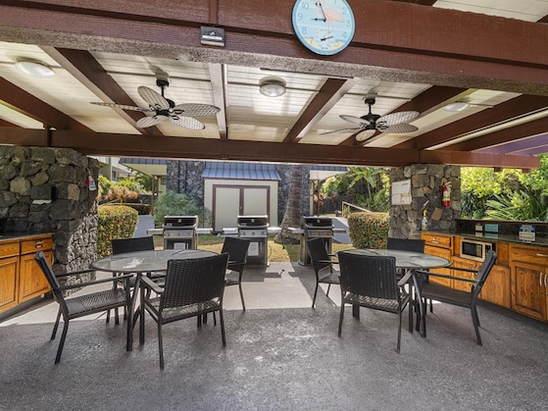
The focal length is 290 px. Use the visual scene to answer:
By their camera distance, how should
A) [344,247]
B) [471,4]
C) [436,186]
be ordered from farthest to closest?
[344,247] > [436,186] > [471,4]

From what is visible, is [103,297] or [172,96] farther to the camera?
[172,96]

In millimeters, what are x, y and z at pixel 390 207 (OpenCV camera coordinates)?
(2521, 41, 6238)

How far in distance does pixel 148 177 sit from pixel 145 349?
14.4m

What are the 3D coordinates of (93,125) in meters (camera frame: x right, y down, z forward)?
(-2.80, -1.25, 4.61)

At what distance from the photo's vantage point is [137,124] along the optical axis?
11.1 feet

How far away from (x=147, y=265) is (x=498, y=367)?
3101 millimetres

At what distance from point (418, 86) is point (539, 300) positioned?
259 cm

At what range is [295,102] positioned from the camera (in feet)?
11.5

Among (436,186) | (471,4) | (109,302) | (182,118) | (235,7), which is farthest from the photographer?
(436,186)

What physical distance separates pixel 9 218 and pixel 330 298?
460 centimetres

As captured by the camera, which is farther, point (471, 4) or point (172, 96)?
point (172, 96)

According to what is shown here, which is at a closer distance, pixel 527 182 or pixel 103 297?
pixel 103 297

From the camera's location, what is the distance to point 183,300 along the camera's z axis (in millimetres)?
2437

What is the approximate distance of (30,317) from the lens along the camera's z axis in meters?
3.41

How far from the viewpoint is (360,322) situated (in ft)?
10.5

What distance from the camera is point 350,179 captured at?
13.8m

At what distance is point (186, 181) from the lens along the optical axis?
488 inches

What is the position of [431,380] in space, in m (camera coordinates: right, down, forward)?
(1.17, 1.29, 2.14)

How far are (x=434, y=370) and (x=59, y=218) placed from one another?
4.84 metres

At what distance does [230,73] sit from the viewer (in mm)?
2794

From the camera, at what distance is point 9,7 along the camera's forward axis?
1.41m

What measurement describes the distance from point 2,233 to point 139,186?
1040 cm
